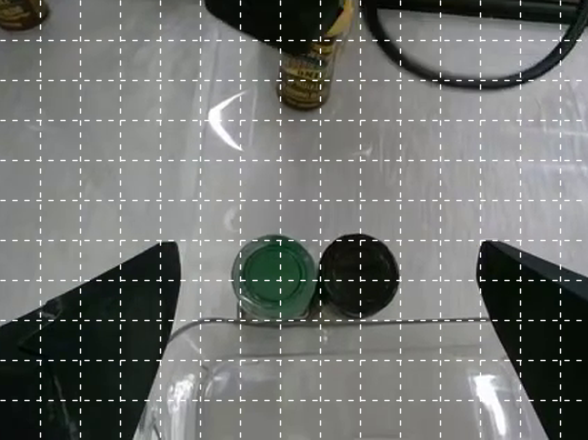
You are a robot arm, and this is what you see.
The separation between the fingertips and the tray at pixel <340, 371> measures 237 millimetres.
